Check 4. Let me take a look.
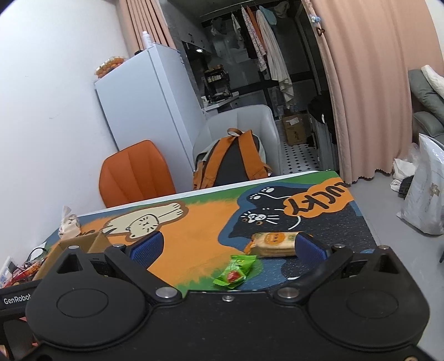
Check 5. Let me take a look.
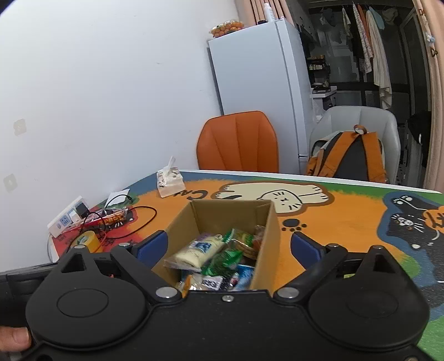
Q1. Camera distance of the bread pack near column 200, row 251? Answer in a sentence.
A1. Relative to the camera, the bread pack near column 200, row 251 sits at a depth of 0.31m.

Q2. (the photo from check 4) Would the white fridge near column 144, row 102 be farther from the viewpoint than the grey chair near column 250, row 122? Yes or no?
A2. Yes.

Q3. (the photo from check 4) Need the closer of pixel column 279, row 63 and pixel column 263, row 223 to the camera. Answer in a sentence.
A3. Of pixel column 279, row 63 and pixel column 263, row 223, the camera is closer to pixel column 263, row 223.

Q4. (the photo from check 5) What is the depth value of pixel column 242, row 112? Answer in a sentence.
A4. The z-distance from the camera to pixel column 242, row 112 is 1.23m.

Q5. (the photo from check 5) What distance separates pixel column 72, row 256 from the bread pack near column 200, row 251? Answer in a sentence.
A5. The bread pack near column 200, row 251 lies at a distance from pixel column 72, row 256 of about 0.25m.

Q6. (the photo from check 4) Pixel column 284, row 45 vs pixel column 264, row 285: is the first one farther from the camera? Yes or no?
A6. Yes.

